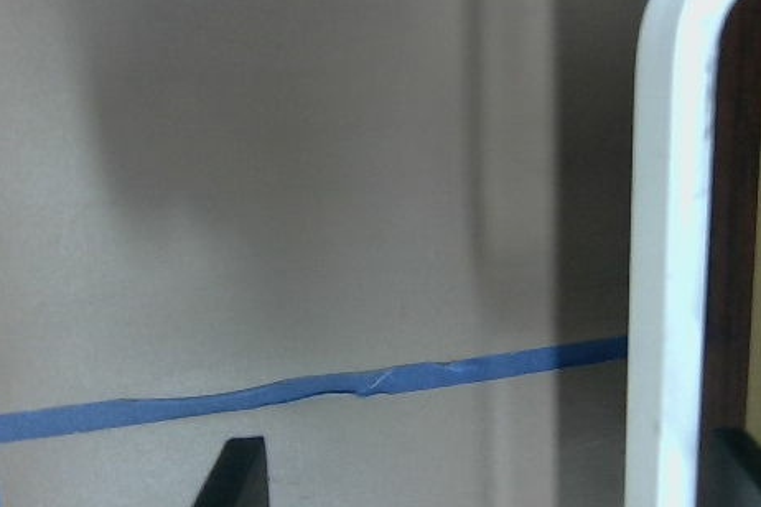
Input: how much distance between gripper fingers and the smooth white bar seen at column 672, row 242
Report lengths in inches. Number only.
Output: 2.7
